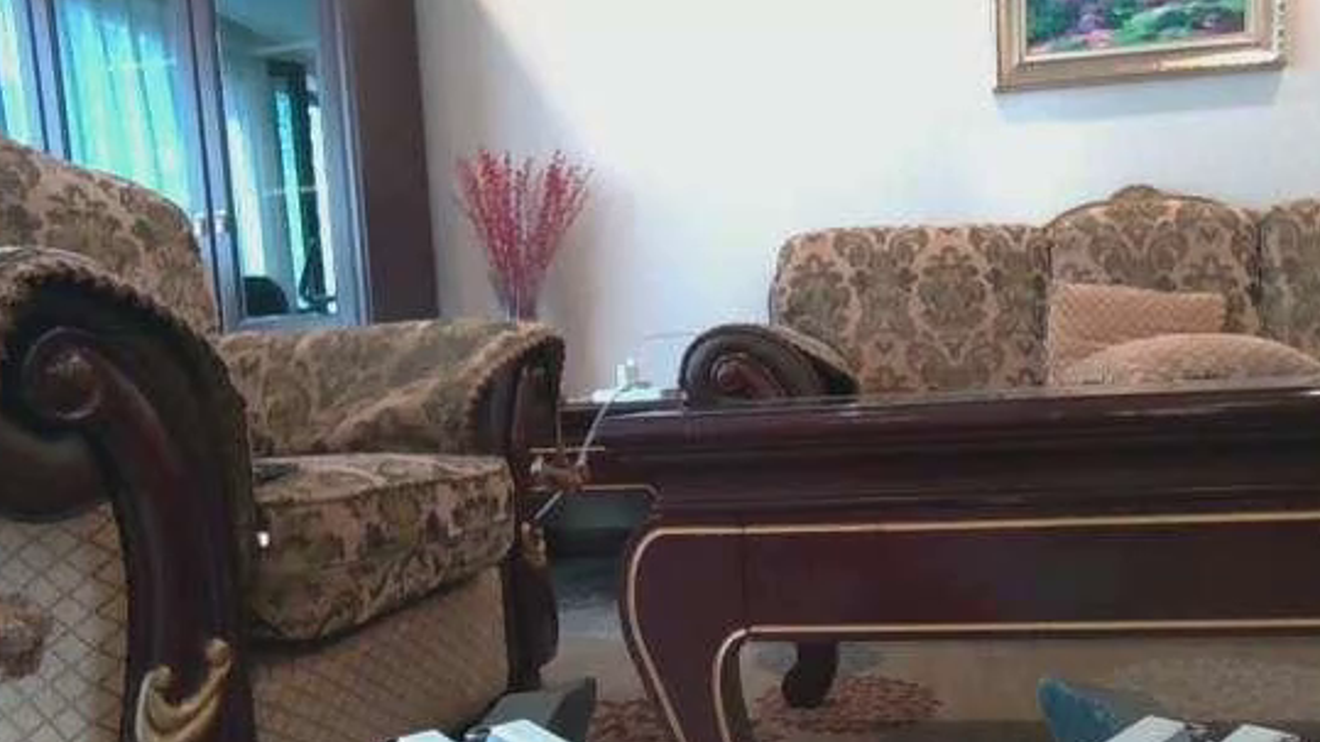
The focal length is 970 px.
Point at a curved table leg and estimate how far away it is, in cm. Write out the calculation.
Pixel: (682, 591)
Endpoints: (632, 656), (737, 647)
Span in pixels = √((737 - 632)² + (656 - 647)²) = 105 px
Actual span ≈ 9.9 cm
Distance = focal length × actual span / span in pixels = 970 × 9.9 / 105 = 91.5 cm
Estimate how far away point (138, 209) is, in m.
1.660
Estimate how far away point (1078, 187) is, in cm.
284.1
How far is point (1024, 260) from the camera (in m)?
2.618
